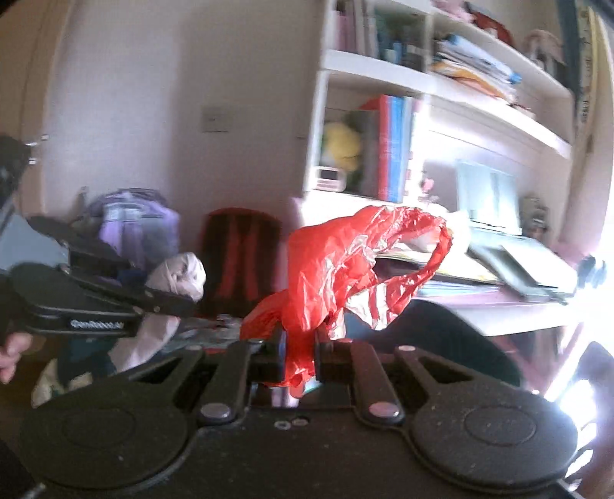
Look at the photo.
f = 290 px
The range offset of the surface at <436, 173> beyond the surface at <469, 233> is 16.6 cm.
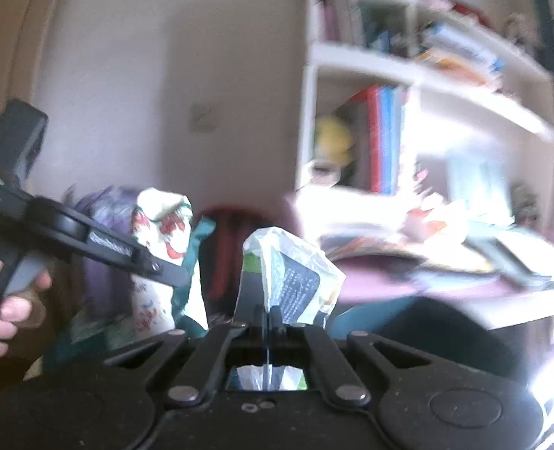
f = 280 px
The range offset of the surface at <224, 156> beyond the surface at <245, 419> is 79.2 cm.
